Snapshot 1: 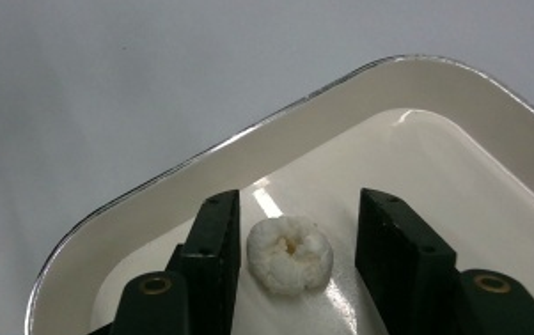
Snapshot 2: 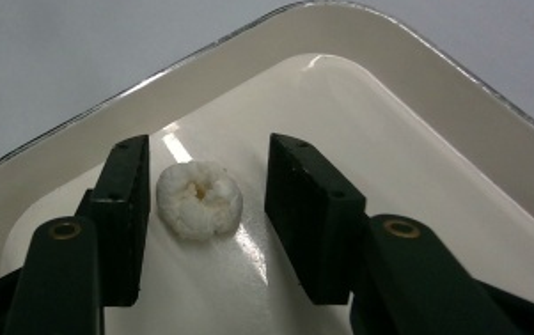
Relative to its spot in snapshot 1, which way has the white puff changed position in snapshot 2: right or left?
left
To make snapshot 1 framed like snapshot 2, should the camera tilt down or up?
down
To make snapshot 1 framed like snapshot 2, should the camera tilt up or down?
down
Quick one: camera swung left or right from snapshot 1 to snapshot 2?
right
